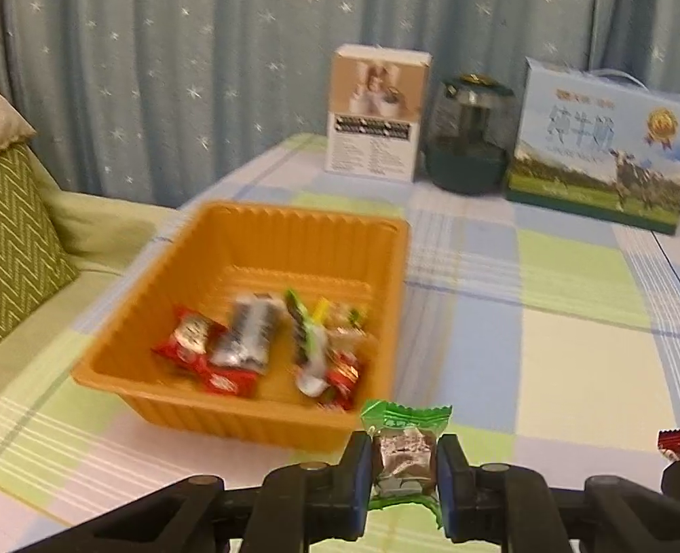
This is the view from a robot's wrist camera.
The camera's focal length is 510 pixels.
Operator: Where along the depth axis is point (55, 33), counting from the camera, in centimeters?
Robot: 102.1 cm.
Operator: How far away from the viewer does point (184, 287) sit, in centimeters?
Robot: 44.3 cm.
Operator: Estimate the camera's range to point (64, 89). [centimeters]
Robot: 111.0 cm.
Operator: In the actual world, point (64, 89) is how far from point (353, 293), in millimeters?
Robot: 1084 mm.
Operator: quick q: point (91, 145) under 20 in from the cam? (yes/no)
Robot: No.
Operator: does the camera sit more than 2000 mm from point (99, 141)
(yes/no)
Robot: No.
